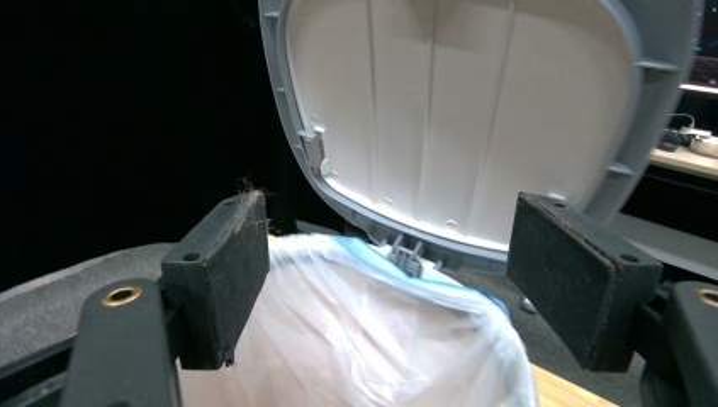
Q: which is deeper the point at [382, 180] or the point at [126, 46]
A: The point at [126, 46]
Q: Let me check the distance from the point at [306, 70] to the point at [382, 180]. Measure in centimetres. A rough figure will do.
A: About 8 centimeters
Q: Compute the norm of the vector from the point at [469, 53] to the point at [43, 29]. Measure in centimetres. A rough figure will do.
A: About 117 centimeters
